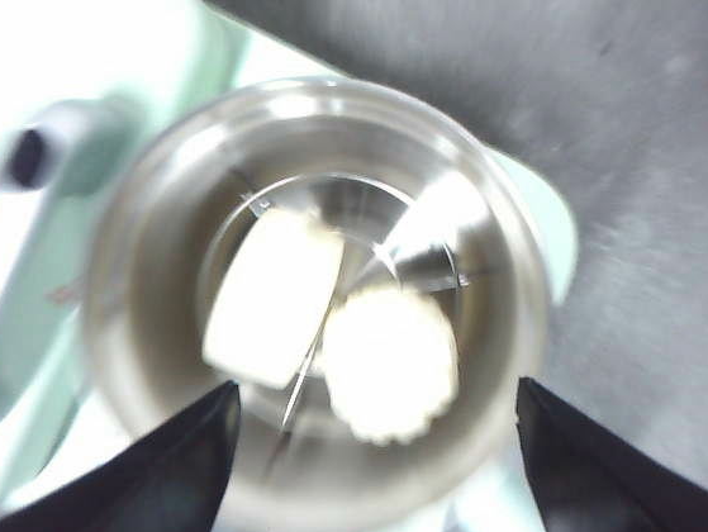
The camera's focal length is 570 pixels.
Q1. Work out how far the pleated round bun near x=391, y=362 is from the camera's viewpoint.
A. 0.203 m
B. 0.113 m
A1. A

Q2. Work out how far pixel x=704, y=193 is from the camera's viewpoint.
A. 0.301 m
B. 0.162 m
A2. A

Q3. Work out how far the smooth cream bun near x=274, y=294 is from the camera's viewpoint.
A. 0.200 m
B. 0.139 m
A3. A

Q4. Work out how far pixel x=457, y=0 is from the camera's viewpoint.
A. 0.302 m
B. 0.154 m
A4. A

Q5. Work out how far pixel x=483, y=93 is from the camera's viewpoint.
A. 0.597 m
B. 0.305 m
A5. B

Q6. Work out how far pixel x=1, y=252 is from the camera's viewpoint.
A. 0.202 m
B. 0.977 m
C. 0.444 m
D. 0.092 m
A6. A

